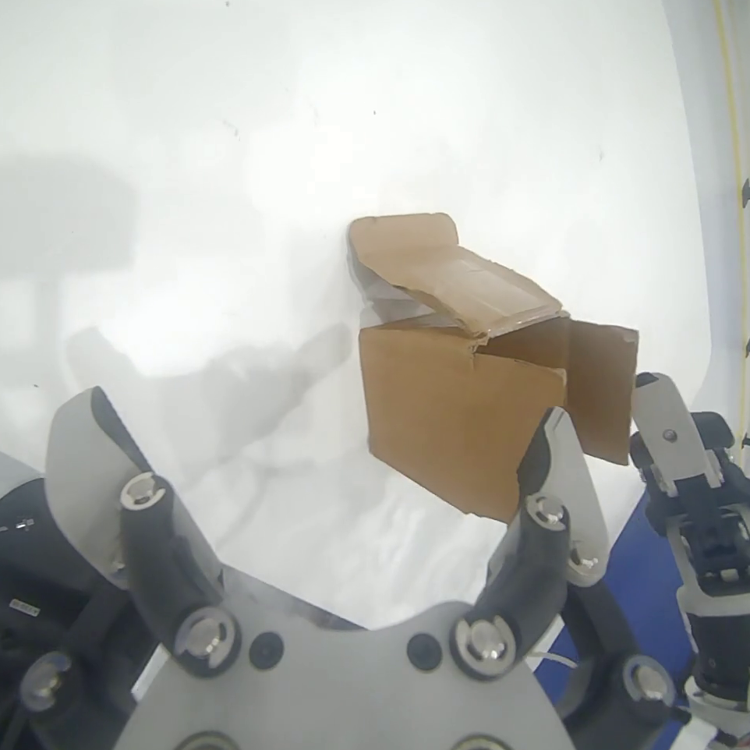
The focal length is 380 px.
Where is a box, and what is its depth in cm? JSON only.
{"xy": [460, 383], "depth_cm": 16.6}
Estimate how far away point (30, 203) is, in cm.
12.9
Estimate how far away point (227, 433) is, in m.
0.189
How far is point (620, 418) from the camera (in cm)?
16.8
